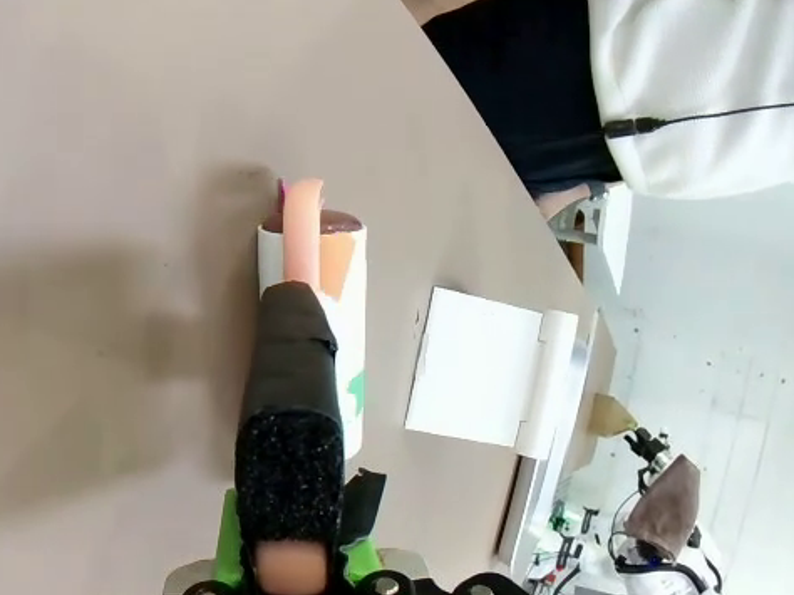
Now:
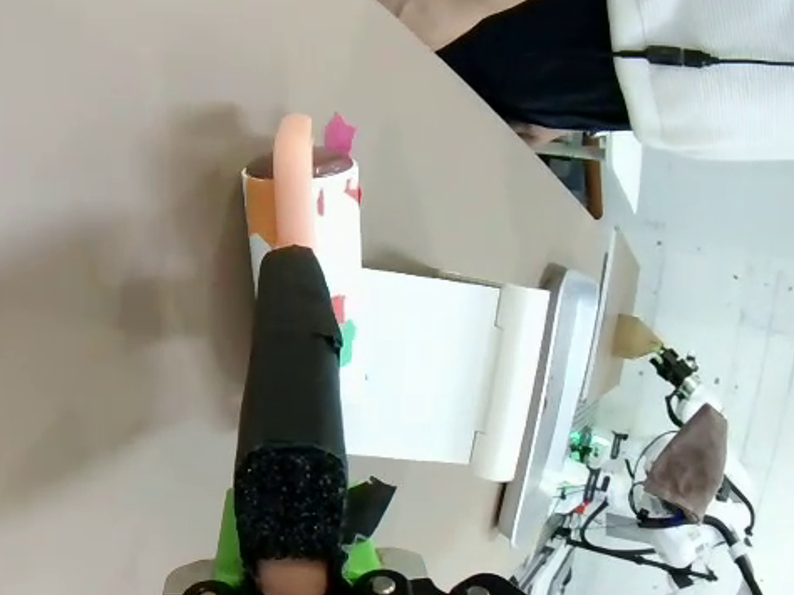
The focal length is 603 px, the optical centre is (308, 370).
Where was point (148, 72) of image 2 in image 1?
[354, 129]
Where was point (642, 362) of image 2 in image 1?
[615, 441]
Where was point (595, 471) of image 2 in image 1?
[568, 539]
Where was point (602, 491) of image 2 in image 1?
[574, 558]
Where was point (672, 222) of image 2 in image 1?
[649, 309]
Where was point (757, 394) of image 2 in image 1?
[726, 476]
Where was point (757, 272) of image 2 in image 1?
[730, 358]
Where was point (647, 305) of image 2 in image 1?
[621, 389]
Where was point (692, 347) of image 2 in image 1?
[665, 426]
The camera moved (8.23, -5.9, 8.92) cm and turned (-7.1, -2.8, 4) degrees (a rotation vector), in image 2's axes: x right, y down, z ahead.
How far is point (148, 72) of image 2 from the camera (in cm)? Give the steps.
In image 1: (354, 129)
Lens distortion: too large to triangulate
Depth by eye ≈ 18.5 cm
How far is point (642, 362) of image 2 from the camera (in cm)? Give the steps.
In image 1: (615, 441)
Lens distortion: too large to triangulate
Depth by eye ≈ 336.9 cm
